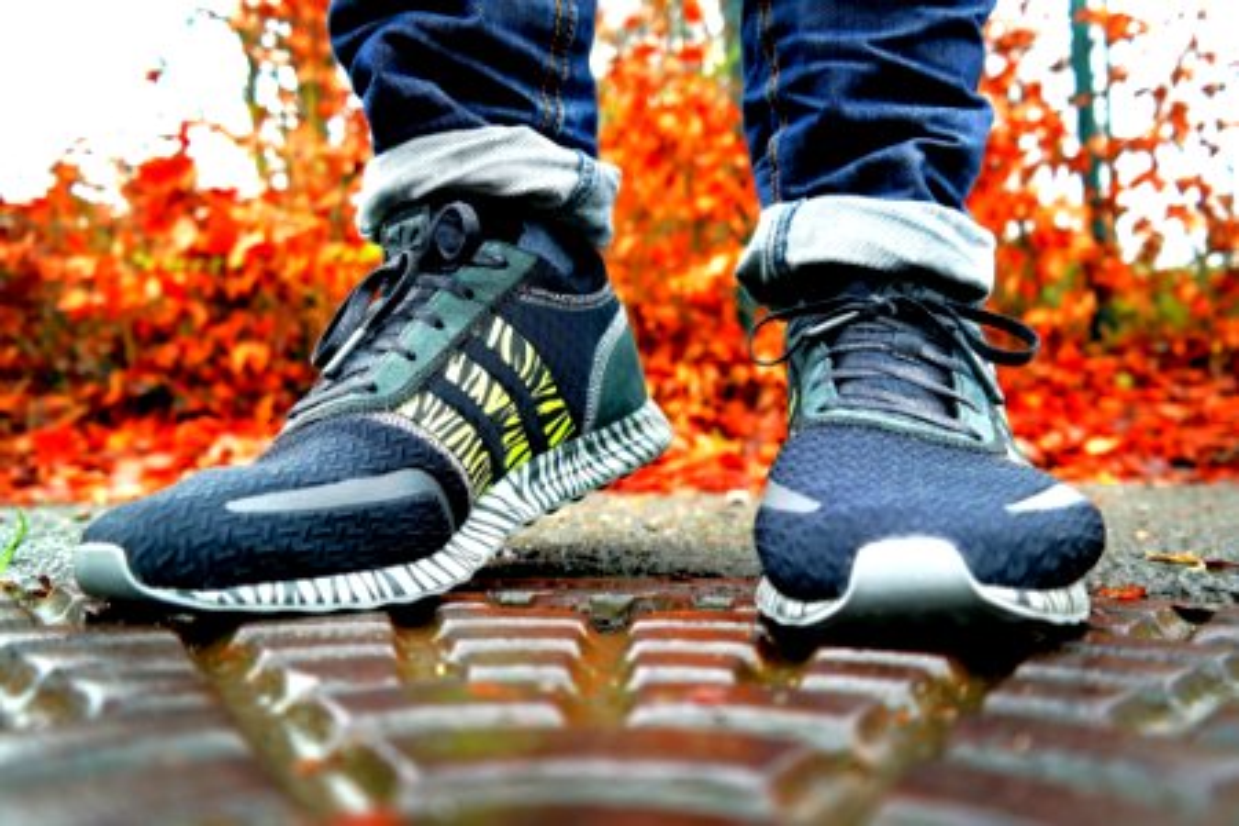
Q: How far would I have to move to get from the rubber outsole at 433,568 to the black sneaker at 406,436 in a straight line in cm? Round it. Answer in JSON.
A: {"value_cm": 6}
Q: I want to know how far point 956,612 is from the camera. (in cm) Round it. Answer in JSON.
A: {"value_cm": 71}
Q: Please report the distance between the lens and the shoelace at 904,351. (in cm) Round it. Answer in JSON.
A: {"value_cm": 84}
